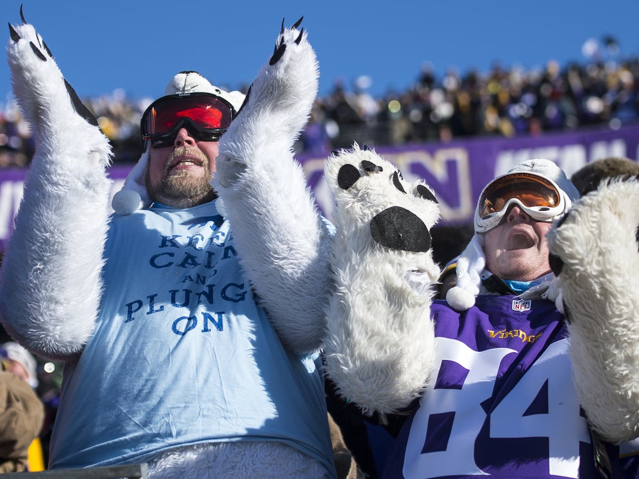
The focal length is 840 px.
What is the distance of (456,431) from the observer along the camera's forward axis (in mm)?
2089

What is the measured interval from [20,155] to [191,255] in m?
13.7

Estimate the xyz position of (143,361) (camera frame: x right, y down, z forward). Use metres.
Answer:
(-0.46, 0.32, 2.18)

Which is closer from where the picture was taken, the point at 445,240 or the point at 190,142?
the point at 190,142

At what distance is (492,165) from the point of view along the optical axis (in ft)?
33.1

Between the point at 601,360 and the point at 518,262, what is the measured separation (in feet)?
2.09

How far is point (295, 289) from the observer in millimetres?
2243

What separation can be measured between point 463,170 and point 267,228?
26.7 feet

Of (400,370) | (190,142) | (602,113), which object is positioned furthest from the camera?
(602,113)

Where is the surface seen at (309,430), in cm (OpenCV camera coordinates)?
(-3, 51, 224)

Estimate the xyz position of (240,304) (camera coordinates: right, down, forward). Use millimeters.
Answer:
(-216, 179, 2302)

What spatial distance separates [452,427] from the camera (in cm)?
210

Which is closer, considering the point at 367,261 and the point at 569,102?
the point at 367,261

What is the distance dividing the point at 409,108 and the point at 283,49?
44.6 ft

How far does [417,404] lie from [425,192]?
0.59 meters

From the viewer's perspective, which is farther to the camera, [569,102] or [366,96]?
[366,96]

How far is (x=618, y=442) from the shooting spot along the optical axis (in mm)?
1981

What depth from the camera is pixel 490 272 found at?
2.54 m

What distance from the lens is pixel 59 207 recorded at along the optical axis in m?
2.20

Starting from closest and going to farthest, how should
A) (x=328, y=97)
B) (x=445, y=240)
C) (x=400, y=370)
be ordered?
(x=400, y=370)
(x=445, y=240)
(x=328, y=97)

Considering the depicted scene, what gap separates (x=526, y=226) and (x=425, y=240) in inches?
19.1

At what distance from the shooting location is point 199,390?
7.00ft

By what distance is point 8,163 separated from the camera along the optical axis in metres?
14.7
